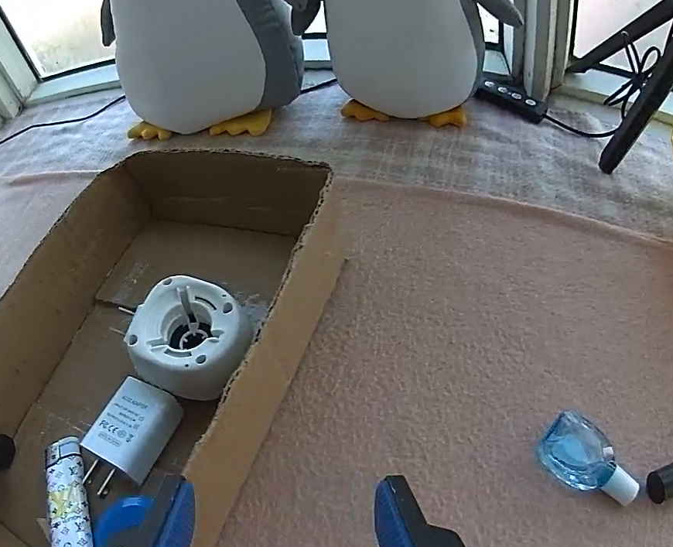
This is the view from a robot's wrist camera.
How far does the spot at (519, 193) lie from the point of view of this shot?
32.3 cm, roughly.
Give me the range from the camera to the spot at (383, 377).
I'd say 24.4 cm.
I'd like the distance from the camera to the spot at (336, 39).
Depth: 35.3 cm.
Camera distance of the spot at (195, 100)?
39.3 cm or so.
Camera-to-spot at (449, 116) range?
The spot at (449, 116) sits about 37.9 cm away.
How far does the camera sit from the spot at (387, 56)?
34.4 cm.
Compute the depth of the spot at (365, 191) in camera coordinates.
Maybe 33.6 cm.
